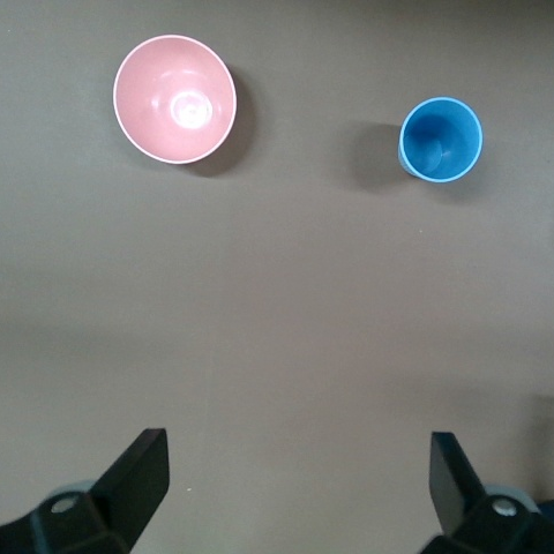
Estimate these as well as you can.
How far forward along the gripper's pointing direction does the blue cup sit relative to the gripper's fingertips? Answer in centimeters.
39 centimeters in the pointing direction.

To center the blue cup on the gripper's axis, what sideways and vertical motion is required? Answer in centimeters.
That's 14 centimeters right and 18 centimeters up.

